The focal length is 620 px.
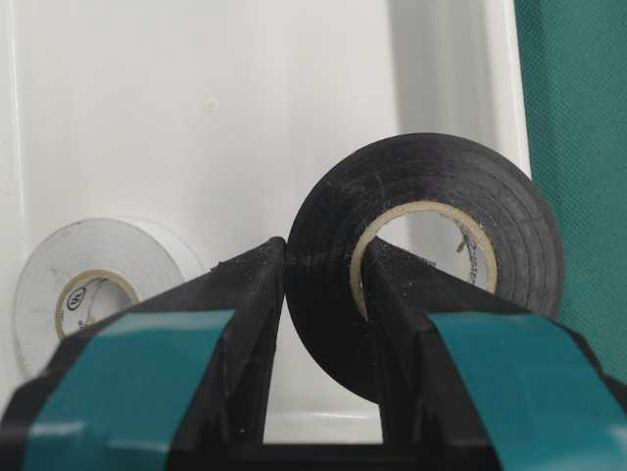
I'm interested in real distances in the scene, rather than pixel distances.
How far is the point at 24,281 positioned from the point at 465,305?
19.0cm

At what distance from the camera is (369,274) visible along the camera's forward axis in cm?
13.3

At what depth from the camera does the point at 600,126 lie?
0.213m

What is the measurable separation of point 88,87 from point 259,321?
17.3 centimetres

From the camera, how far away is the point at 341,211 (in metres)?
0.144

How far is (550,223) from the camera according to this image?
14.1 cm

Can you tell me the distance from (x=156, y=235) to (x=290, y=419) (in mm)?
85

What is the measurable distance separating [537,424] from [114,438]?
0.157 feet

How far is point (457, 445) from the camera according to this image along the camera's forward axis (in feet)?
0.222

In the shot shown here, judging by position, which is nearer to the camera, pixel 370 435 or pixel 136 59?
pixel 370 435

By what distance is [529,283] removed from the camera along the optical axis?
0.459ft

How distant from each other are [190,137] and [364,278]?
0.127 m

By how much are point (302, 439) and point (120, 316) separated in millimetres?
144

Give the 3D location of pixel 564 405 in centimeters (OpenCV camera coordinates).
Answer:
(3.0, 2.0, 7.1)

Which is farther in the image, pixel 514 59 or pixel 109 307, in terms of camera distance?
pixel 109 307

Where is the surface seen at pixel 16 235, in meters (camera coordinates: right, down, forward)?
(-0.120, 0.002, 0.259)

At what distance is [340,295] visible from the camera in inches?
5.71

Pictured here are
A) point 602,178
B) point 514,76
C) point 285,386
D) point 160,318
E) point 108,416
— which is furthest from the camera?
point 285,386

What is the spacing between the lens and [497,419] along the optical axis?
71 millimetres

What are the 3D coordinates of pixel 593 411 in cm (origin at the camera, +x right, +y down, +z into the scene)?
(3.2, 2.0, 6.9)

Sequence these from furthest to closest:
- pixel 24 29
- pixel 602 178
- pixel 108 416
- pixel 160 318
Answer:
1. pixel 24 29
2. pixel 602 178
3. pixel 160 318
4. pixel 108 416

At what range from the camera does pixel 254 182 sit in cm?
23.9

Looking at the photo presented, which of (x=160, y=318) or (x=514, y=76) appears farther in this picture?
(x=514, y=76)
